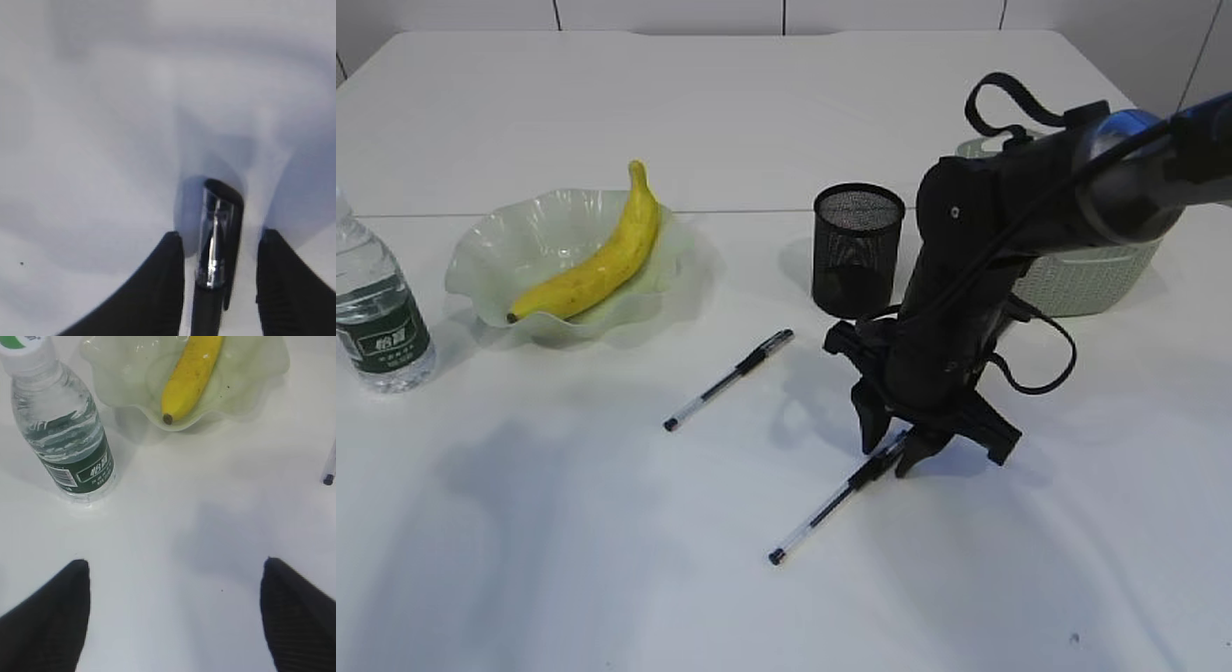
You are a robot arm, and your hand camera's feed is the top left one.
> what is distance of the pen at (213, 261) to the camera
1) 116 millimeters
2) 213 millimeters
1
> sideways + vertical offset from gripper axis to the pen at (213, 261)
1 millimeter left and 3 millimeters down
